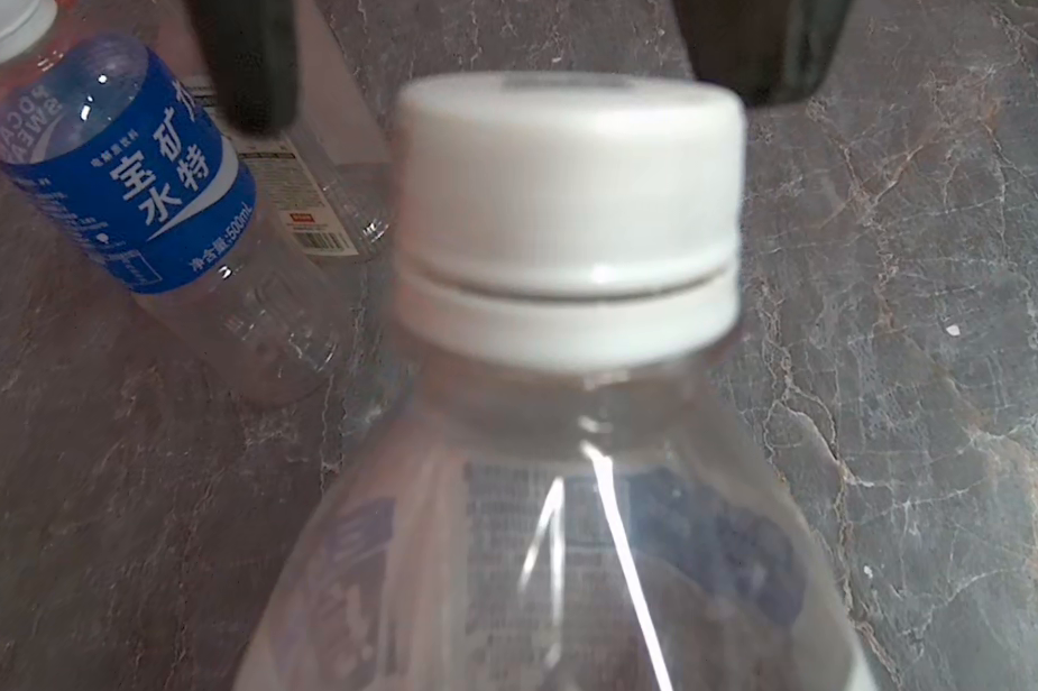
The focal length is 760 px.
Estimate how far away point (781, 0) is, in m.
0.066
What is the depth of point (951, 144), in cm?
36.6
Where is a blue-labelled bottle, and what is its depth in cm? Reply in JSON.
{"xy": [98, 134], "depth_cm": 24.4}
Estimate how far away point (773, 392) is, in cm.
31.6
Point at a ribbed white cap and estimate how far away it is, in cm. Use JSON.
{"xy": [569, 181], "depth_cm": 5.1}
